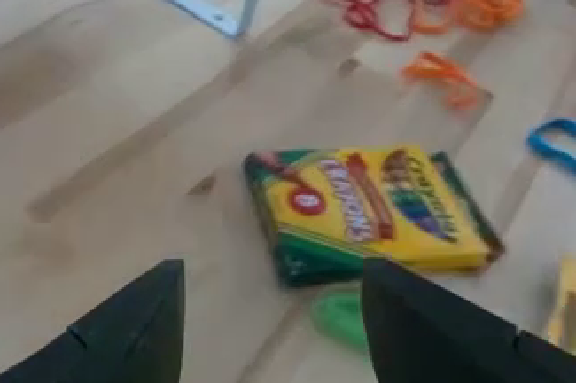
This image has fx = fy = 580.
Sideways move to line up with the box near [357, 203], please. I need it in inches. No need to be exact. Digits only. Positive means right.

+2

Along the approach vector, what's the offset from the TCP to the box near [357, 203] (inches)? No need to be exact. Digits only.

6

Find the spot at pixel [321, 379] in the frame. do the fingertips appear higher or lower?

higher

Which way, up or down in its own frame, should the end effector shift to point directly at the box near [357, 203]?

down

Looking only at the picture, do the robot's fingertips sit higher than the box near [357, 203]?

no

